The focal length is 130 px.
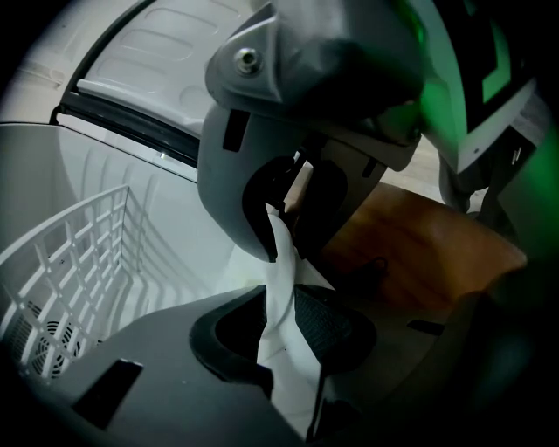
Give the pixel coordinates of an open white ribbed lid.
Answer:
[174,53]

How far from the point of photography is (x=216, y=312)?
0.141 feet

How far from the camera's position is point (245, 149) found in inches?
2.47

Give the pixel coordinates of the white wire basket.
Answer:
[79,253]

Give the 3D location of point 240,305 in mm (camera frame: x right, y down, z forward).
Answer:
(-18, 38, 53)

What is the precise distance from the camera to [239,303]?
2.15 inches

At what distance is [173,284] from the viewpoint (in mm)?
166

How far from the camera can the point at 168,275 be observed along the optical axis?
161mm

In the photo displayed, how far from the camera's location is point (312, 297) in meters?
0.062

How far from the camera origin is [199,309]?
4.3 cm

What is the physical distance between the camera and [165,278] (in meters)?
0.159
